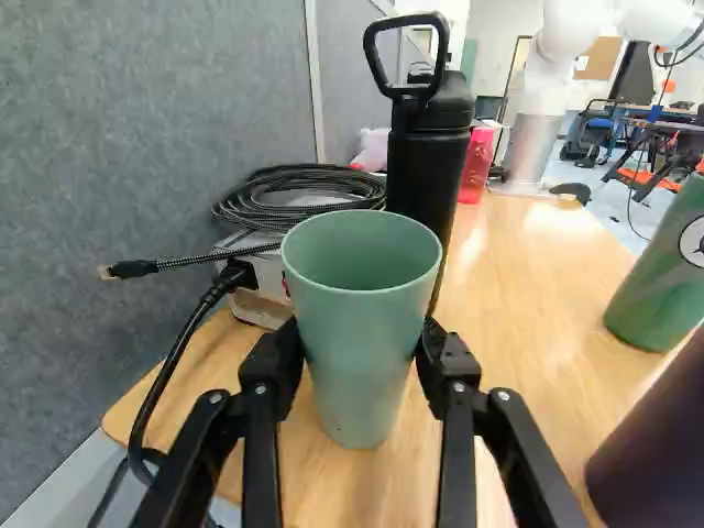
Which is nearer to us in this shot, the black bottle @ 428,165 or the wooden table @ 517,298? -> the black bottle
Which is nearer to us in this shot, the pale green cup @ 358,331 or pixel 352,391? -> the pale green cup @ 358,331
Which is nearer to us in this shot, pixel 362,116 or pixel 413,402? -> pixel 413,402
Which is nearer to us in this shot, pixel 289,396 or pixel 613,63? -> pixel 289,396
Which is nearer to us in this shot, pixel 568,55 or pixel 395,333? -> pixel 395,333
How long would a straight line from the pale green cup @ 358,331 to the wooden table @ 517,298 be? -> approximately 13.1 inches
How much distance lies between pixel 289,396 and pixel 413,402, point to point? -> approximately 5.7 inches
